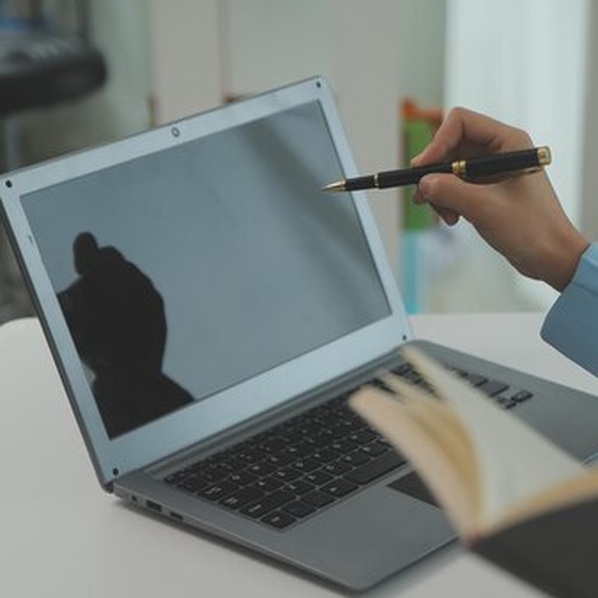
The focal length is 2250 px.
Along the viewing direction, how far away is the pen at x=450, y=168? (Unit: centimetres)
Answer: That's 141.9 centimetres.
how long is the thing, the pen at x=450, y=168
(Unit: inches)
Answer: 5.6 inches end to end.
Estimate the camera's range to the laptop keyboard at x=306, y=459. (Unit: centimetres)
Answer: The camera is 138.5 centimetres from the laptop keyboard at x=306, y=459.
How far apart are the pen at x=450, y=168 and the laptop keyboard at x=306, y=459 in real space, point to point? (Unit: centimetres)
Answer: About 20.6 centimetres.
